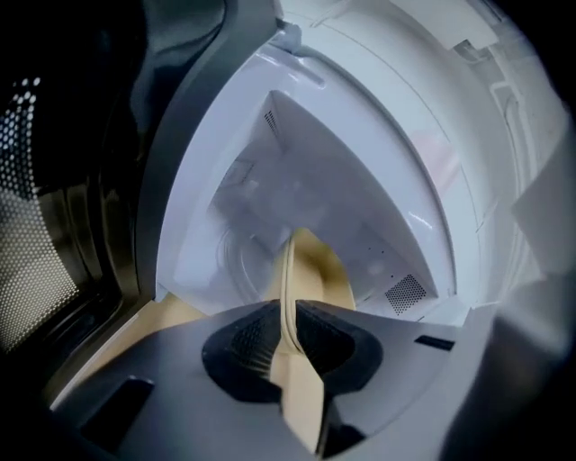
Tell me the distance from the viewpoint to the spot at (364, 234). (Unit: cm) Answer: 32.6 centimeters
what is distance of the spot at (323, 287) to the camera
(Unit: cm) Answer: 18.5 centimeters
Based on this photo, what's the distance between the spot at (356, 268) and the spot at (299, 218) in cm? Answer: 18.8 centimeters
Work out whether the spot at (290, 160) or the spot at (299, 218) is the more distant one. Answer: the spot at (299, 218)
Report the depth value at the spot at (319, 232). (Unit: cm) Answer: 36.3 centimeters
